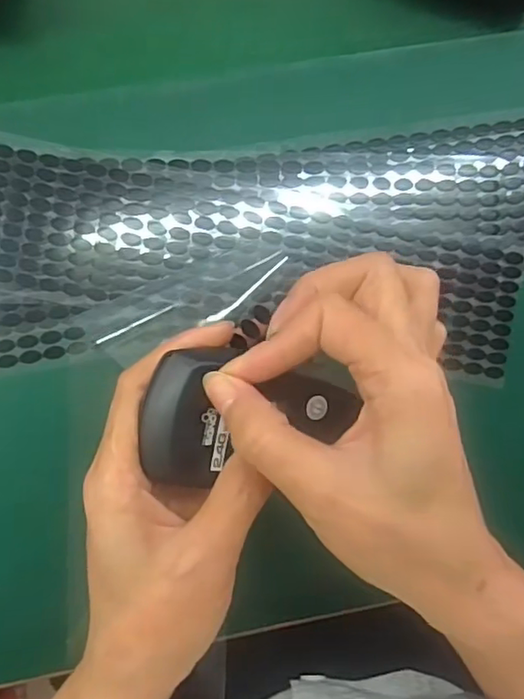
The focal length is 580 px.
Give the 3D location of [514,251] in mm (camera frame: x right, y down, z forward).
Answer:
(139, -54, 328)

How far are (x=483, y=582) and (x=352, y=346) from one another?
9.1 centimetres

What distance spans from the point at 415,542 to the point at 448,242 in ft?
0.612

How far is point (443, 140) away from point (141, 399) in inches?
8.79

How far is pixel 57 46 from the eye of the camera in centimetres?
31.1

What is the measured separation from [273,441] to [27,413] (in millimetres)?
164

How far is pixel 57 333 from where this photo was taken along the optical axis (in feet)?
0.990

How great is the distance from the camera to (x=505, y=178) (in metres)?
0.330

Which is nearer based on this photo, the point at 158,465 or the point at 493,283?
the point at 158,465

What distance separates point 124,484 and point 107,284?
0.125 m

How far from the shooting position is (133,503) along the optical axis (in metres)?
0.215

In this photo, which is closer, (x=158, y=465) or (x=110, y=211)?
(x=158, y=465)

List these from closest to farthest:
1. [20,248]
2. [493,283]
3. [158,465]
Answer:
1. [158,465]
2. [20,248]
3. [493,283]

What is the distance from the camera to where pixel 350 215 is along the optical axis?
1.046 feet

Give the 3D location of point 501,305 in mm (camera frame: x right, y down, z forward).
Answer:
(132, -24, 329)

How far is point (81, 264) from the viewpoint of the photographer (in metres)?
0.303

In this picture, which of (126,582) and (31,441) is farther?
(31,441)

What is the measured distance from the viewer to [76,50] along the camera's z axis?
312mm

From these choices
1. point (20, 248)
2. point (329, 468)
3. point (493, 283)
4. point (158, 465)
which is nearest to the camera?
point (329, 468)

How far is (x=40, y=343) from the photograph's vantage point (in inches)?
11.82

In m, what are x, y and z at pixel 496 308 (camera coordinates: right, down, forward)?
(0.129, -0.022, 0.327)

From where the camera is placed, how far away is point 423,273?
23.2 centimetres

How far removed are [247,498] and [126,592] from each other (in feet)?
0.178
